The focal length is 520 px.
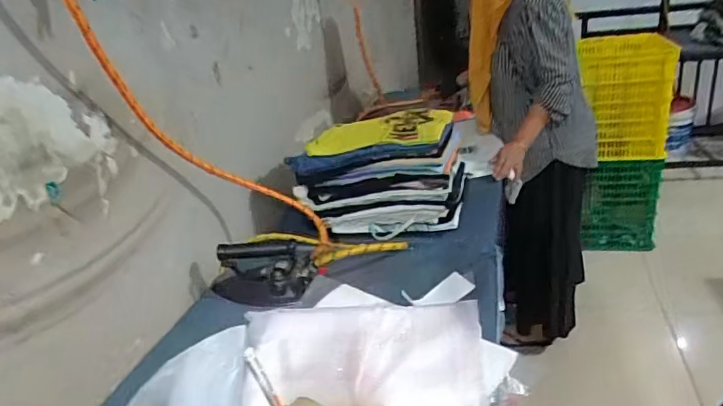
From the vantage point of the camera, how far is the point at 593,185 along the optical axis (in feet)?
7.59

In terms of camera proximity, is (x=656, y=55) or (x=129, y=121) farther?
(x=656, y=55)

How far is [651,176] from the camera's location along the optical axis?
233.3 centimetres

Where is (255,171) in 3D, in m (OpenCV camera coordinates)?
(-0.322, -0.096, 1.584)

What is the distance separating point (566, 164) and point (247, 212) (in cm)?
110.4

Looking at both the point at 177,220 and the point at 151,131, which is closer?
the point at 151,131

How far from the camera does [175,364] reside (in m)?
0.34

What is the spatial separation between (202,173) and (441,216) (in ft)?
1.81

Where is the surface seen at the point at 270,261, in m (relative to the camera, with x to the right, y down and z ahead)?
(-0.187, 0.120, 1.071)

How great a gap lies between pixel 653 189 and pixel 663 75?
0.57m

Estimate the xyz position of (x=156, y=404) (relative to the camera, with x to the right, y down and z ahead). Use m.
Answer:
(-0.124, 0.122, 0.316)

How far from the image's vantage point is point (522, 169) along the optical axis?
61.79 inches

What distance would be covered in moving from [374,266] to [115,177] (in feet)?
1.70

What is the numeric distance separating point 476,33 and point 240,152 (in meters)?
0.80

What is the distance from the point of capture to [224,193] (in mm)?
1103

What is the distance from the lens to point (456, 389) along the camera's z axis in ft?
2.37

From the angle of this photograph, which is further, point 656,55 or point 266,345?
point 656,55

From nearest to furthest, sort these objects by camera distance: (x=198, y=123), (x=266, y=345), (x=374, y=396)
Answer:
(x=374, y=396) < (x=266, y=345) < (x=198, y=123)

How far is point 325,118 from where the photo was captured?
1.73 metres

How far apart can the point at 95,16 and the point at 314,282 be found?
61.1 centimetres

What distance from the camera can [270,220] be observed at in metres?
1.21

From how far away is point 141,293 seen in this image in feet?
3.07

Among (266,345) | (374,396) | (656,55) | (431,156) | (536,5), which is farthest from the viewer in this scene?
(656,55)
